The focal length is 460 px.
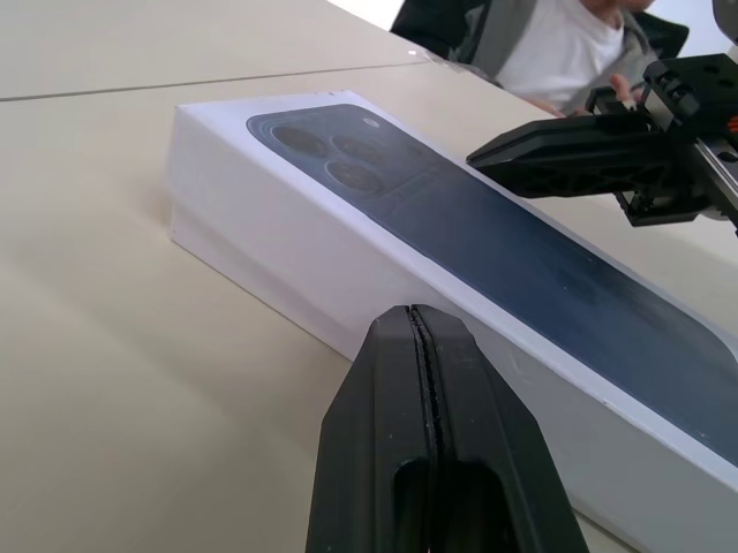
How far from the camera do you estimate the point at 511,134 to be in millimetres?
187

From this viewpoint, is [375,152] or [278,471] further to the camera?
[375,152]

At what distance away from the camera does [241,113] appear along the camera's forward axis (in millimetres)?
120

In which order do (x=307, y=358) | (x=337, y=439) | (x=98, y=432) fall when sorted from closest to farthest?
(x=337, y=439) < (x=98, y=432) < (x=307, y=358)

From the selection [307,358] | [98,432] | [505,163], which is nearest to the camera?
[98,432]

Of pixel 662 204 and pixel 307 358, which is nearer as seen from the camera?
pixel 307 358

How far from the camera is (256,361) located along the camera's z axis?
113 millimetres

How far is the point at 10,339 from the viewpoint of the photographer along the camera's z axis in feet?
0.315

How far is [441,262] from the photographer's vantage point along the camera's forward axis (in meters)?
0.106

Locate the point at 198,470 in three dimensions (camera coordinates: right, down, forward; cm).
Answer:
(-3.4, 3.8, 8.8)

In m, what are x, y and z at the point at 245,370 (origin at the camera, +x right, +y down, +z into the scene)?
(-0.030, 0.022, 0.110)

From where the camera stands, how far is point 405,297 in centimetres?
10.2

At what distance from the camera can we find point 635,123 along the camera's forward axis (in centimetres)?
17.3

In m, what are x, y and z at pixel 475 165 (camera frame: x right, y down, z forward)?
(0.044, -0.047, 0.189)

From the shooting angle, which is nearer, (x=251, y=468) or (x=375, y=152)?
(x=251, y=468)

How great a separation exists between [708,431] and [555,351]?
41 mm

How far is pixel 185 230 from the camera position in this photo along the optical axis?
129 mm

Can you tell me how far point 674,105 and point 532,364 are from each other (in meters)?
0.127

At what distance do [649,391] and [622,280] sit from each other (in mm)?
63

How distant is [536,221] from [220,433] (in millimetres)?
124

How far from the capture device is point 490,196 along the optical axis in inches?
6.42

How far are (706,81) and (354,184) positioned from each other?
0.138m

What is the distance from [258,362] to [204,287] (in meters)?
0.029
